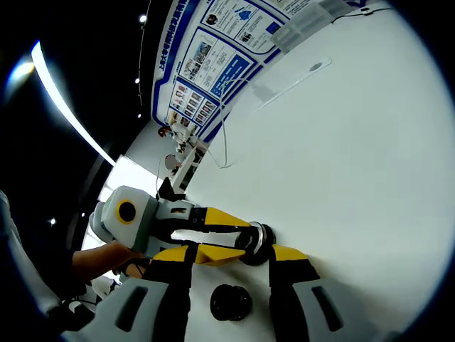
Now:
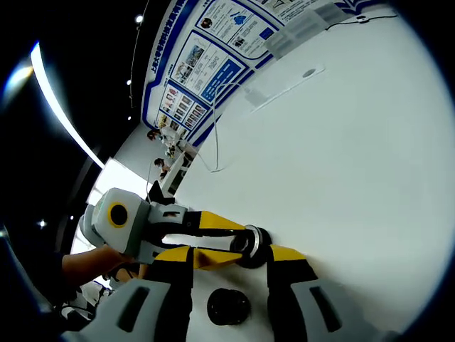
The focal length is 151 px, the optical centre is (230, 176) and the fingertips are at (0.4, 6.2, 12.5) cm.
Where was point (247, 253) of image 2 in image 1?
[250, 250]
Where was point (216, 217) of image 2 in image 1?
[221, 214]
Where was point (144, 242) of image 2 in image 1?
[152, 238]
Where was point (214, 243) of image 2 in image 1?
[219, 239]
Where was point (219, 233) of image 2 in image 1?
[224, 229]
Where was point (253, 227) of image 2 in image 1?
[258, 224]
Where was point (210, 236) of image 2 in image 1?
[216, 232]
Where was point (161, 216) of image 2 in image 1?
[169, 213]
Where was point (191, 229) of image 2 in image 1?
[197, 225]
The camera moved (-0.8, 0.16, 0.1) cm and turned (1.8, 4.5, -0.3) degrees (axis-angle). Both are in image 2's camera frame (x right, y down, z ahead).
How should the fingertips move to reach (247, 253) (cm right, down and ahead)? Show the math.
Same point in image 1: (250, 250)
Lens distortion: small
Corrected for the turn = (250, 250) rotated by (-1.8, -4.5, 0.3) degrees = (238, 255)
Parallax in x = 238 − 247 = -9 px, too small to triangulate
Depth by eye ≈ 12.2 cm
Right of the camera ≈ 1.5 cm
Down from the camera ≈ 6.9 cm
Offset = (right, down, depth) − fingertips = (1.5, 6.9, 12.2) − (0.4, 6.2, 12.5) = (1.1, 0.7, -0.3) cm
Is that point where the fingertips would close? yes
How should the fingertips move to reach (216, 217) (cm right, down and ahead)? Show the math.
Same point in image 1: (221, 214)
Lens distortion: small
Corrected for the turn = (221, 214) rotated by (-1.8, -4.5, 0.3) degrees = (209, 219)
Parallax in x = 209 − 216 = -7 px, too small to triangulate
Depth by eye ≈ 14.6 cm
Right of the camera = (x − centre x) × depth / focal length = (216 − 230) × 14.6 / 151 = -1.4 cm
Down from the camera = (y − centre y) × depth / focal length = (217 − 176) × 14.6 / 151 = 4.0 cm
Offset = (right, down, depth) − fingertips = (-1.4, 4.0, 14.6) − (0.4, 6.2, 12.5) = (-1.8, -2.2, 2.1) cm
Is that point where the fingertips would close? no
